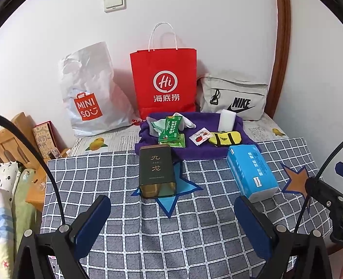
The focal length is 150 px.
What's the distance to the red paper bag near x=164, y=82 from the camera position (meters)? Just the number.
0.506
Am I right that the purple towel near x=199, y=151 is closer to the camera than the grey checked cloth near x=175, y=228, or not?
no
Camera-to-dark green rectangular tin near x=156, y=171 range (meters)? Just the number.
0.316
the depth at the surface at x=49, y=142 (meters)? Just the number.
0.651
